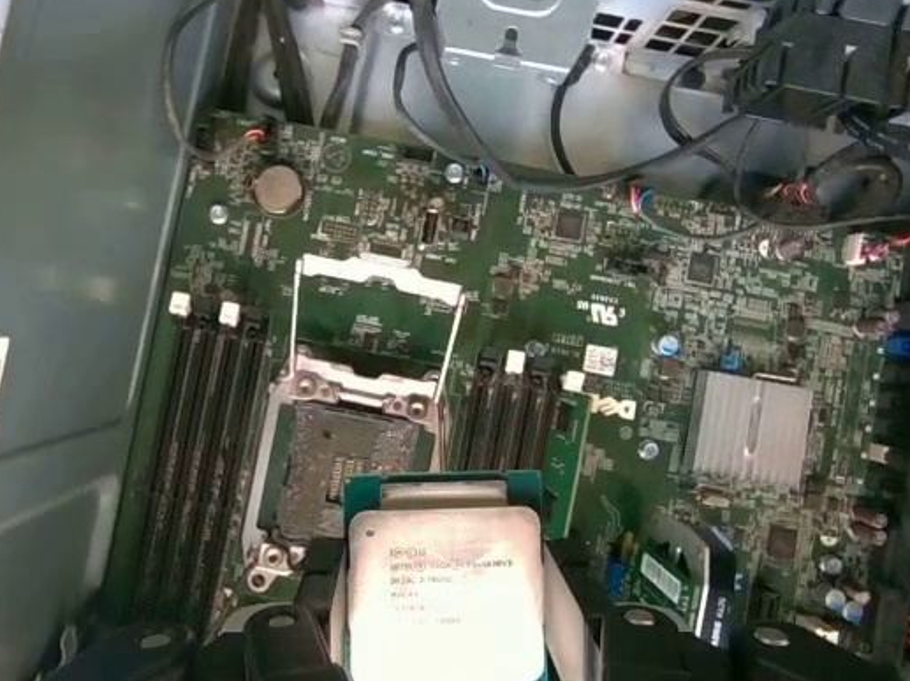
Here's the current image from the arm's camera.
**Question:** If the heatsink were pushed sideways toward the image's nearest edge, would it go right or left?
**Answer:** Right.

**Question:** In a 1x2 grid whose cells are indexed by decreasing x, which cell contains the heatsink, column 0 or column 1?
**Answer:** Column 0.

